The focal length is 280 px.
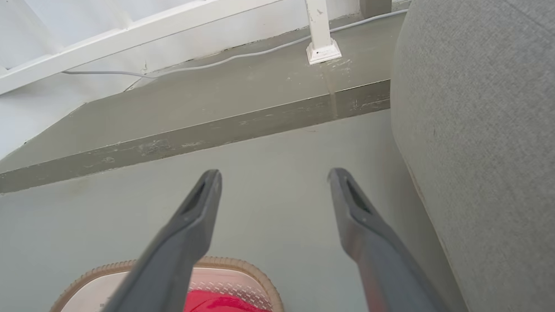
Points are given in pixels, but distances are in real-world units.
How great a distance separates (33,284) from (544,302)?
755 mm

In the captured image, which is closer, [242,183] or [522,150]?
[522,150]

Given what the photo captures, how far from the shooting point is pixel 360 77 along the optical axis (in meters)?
0.55

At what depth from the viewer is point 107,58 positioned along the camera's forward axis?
2.531 ft

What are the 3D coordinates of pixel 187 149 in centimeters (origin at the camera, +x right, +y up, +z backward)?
(-21.4, 1.5, -63.7)

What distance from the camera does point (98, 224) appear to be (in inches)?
22.58

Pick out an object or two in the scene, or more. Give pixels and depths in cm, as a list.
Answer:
- white railing (318,11): 55.5 cm
- raised grey step (187,123): 60.1 cm

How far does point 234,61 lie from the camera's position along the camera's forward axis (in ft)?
2.42

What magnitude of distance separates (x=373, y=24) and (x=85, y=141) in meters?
0.78

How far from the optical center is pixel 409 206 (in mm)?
427

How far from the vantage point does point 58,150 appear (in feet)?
2.23

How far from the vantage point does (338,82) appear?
555 mm

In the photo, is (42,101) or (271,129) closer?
(271,129)

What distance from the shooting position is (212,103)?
0.63m

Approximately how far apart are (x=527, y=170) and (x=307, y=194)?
35.2 cm

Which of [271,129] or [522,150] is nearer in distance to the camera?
[522,150]

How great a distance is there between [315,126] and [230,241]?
0.29 meters

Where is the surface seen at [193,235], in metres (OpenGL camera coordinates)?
(-0.025, -0.024, -0.081)
